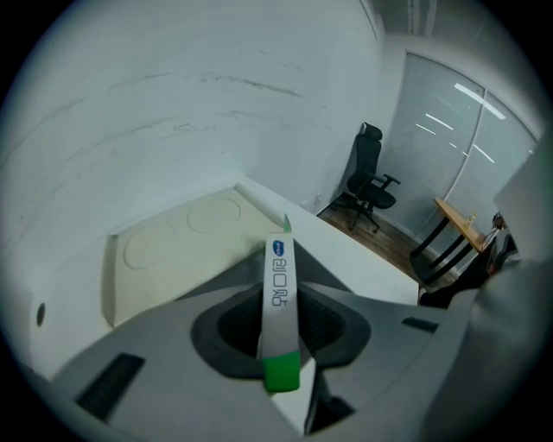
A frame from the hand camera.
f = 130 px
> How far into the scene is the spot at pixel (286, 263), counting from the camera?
Approximately 9.5 cm.
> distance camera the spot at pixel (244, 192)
Somewhere near 20.0 cm.
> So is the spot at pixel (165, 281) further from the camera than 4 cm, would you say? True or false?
True
